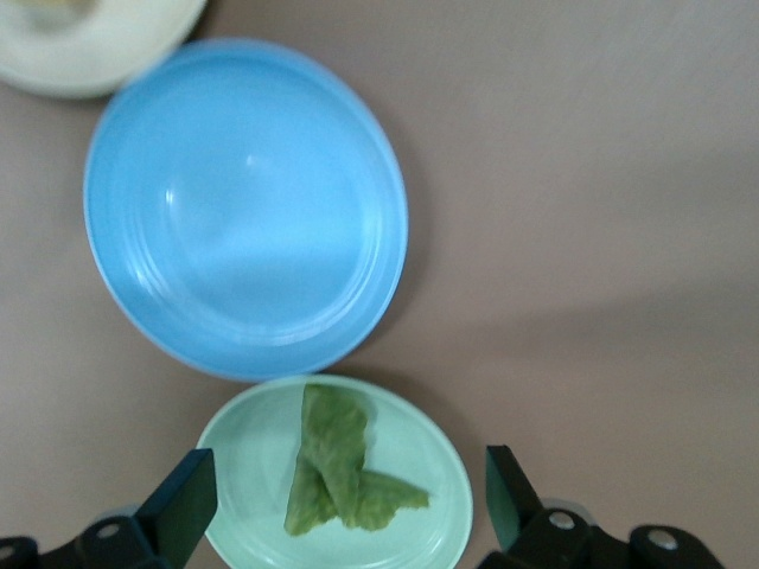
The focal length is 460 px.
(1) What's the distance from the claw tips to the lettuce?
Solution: Roughly 5.8 in.
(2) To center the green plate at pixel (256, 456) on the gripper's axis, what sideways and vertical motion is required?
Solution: Left 3.1 in, down 3.3 in.
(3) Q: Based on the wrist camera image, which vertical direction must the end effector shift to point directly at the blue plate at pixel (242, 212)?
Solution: Up.
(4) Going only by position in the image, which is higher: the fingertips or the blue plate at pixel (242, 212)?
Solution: The blue plate at pixel (242, 212).
